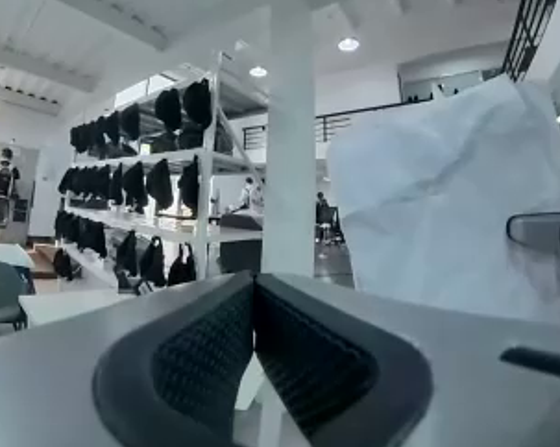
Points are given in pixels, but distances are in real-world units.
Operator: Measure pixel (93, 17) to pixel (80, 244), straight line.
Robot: ~6.3 feet
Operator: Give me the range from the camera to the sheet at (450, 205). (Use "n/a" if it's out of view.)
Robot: ~0.9 feet
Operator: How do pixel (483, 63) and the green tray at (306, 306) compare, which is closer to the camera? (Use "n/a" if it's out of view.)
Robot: n/a
